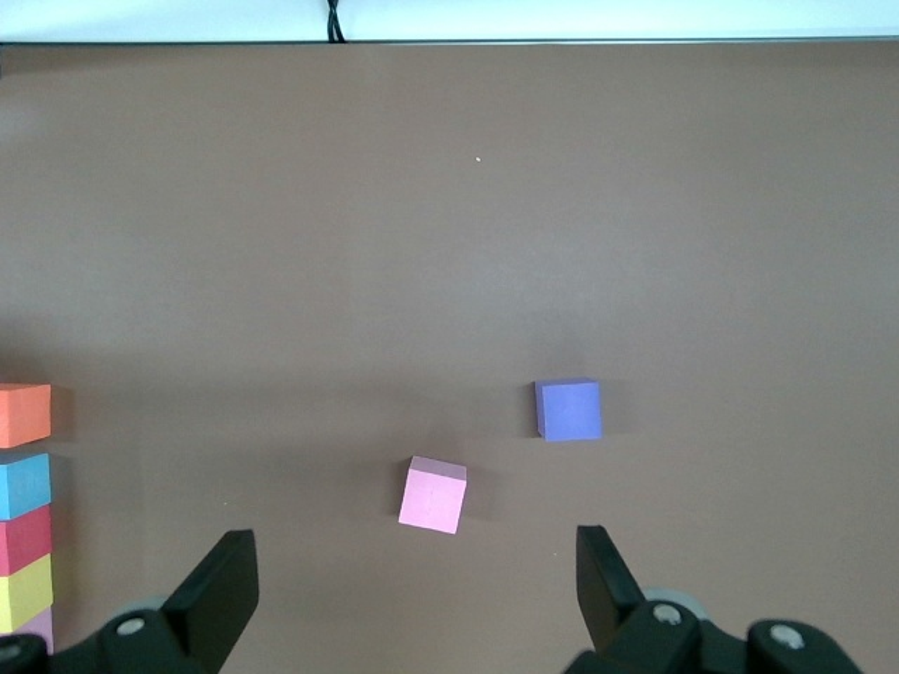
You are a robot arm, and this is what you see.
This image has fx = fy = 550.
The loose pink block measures 6.5 cm across.
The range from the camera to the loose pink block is 58.2 cm.
